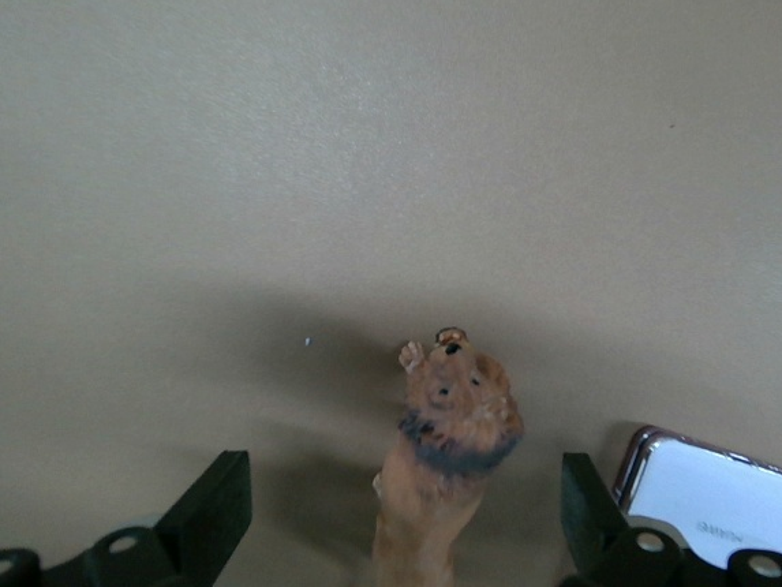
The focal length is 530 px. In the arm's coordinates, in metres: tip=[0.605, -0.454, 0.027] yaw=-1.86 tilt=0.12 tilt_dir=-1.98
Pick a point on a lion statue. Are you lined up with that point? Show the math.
Lion statue: pixel (449, 457)
Where the gripper would land: (407, 465)
Gap right in the image ≈ 0.009 m
Gap up in the image ≈ 0.017 m
Image right, in the arm's axes = (cos(yaw), sin(yaw)) = (cos(-1.86), sin(-1.86)) = (-0.285, -0.958)
Image up, in the arm's axes = (-sin(yaw), cos(yaw)) = (0.958, -0.285)
Move = gap right · image right + gap up · image up = 0.009 · (-0.285, -0.958) + 0.017 · (0.958, -0.285) = (0.014, -0.013) m
Target = tip + move = (0.605, -0.454) + (0.014, -0.013) = (0.619, -0.467) m
Length of the move = √(0.014² + (-0.013)²) = 0.019 m
Lined up (within 0.02 m)? 0.019 < 0.02, so yes
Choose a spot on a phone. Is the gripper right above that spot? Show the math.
Phone: pixel (721, 508)
Where the gripper would land: (407, 465)
Gap right in the image ≈ 0.124 m
Gap up in the image ≈ -0.041 m
Image right, in the arm's axes = (cos(yaw), sin(yaw)) = (cos(-1.86), sin(-1.86)) = (-0.285, -0.958)
Image up, in the arm's axes = (-sin(yaw), cos(yaw)) = (0.958, -0.285)
Move = gap right · image right + gap up · image up = 0.124 · (-0.285, -0.958) + (-0.041) · (0.958, -0.285) = (-0.075, -0.107) m
Target = tip + move = (0.605, -0.454) + (-0.075, -0.107) = (0.530, -0.561) m
Length of the move = √((-0.075)² + (-0.107)²) = 0.131 m
Lined up (within 0.02 m)? 0.131 ≥ 0.02, so no
